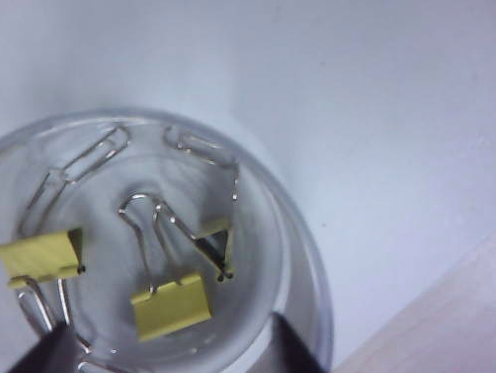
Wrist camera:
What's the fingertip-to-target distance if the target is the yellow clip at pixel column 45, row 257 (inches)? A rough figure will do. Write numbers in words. Three inches
